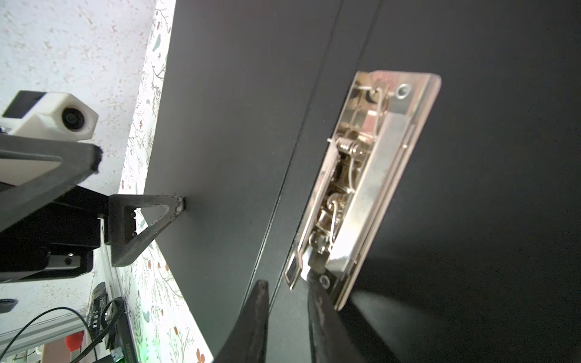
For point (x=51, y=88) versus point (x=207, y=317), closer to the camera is point (x=207, y=317).
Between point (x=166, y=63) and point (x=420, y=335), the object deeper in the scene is point (x=166, y=63).
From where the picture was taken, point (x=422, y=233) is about 74 millimeters away.
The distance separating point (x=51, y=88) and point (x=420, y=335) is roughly 534 millimeters.
